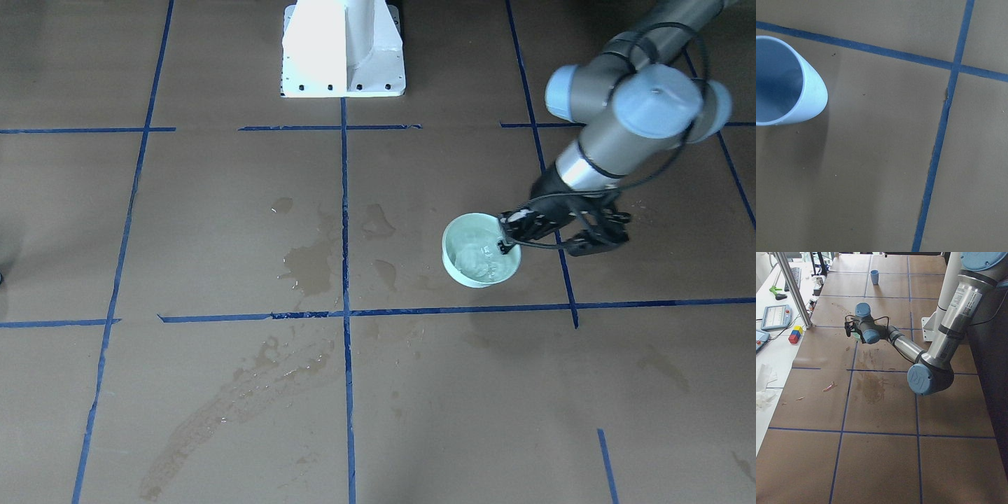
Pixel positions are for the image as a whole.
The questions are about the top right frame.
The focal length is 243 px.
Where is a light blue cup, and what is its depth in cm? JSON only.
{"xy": [774, 81], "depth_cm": 28.5}
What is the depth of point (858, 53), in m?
0.32
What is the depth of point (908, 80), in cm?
31.7
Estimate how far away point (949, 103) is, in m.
0.32
